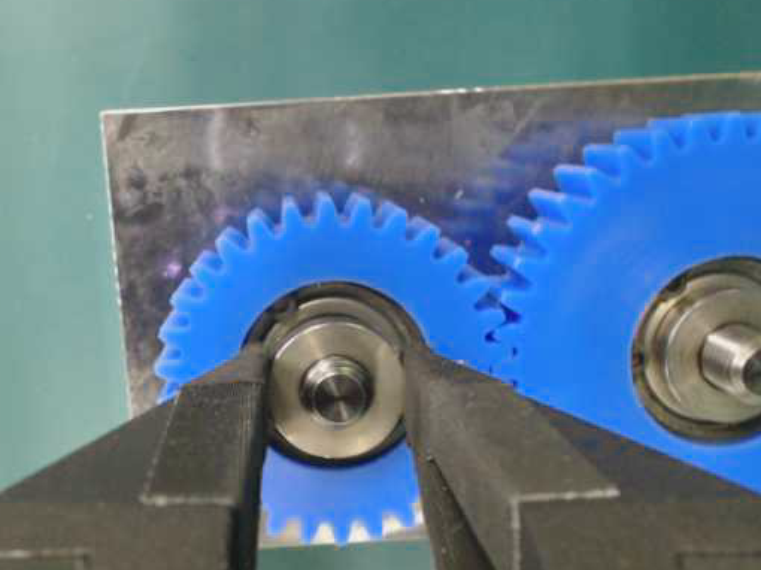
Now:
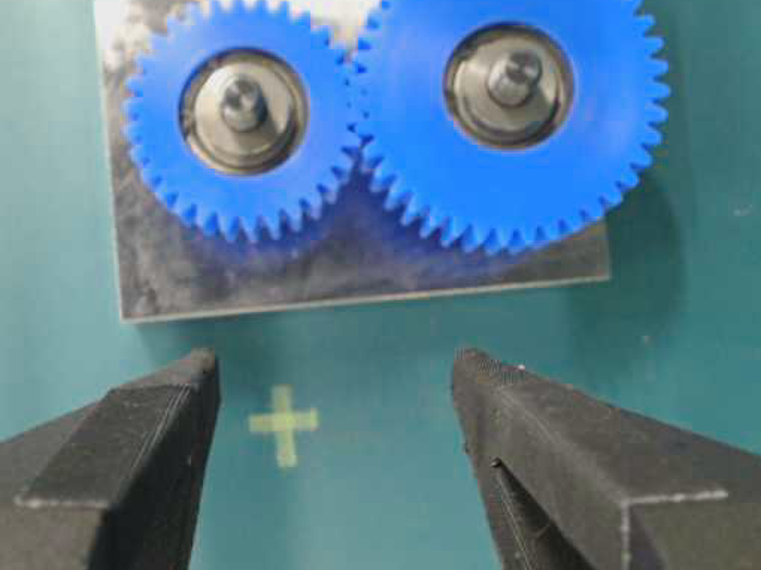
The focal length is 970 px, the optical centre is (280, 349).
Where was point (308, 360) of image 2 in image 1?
[377, 559]
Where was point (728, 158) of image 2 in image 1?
out of view
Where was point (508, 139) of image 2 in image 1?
[713, 429]
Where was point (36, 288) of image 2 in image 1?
[27, 463]
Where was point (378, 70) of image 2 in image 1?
[536, 324]
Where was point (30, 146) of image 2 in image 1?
[12, 278]
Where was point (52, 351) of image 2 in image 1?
hidden
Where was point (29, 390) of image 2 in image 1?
out of view
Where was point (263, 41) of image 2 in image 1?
[368, 275]
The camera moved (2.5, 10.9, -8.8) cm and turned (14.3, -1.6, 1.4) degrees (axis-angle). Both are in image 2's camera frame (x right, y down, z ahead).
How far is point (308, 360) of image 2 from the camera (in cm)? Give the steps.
In image 1: (377, 559)
Lens distortion: small
Corrected for the turn = (377, 559) rotated by (-14.3, 1.6, -1.4) degrees = (424, 831)
Parallax in y = 831 - 360 = 471 px
Pixels from centre = 831 - 349 = 482 px
Depth = (focal length * move down - pixels from centre * move ahead) / parallax = (970 * 10.9 - 482 * (-8.8)) / 471 = (10573 - (-4241.6)) / 471 = 14814.6 / 471 = 31.5 cm
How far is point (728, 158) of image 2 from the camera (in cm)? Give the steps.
In image 1: out of view, so can't triangulate
Depth by eye ≈ 31.3 cm
